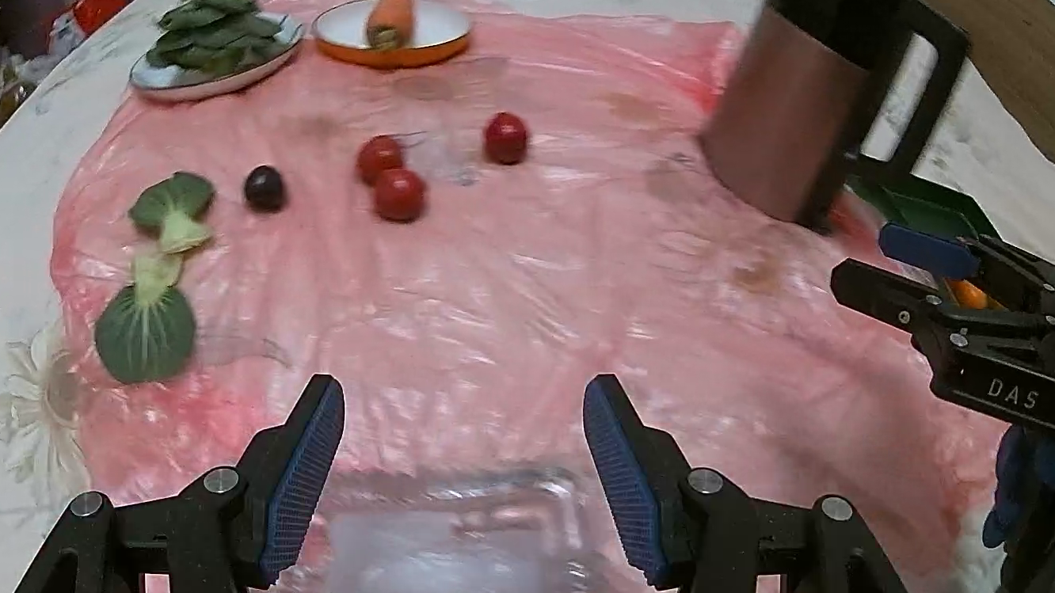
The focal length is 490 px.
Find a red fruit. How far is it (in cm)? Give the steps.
Pixel: (398, 194)
Edges: (400, 168), (400, 222)
Apparent size = 222 - 168 = 54 px
Actual size ≈ 3.4 cm
Distance from the camera = focal length · actual size / apparent size = 490 · 3.4 / 54 = 30.9 cm
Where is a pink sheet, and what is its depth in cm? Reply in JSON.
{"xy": [463, 330], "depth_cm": 24.8}
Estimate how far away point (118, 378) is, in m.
0.198
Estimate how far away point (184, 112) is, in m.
0.364
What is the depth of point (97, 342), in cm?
20.4
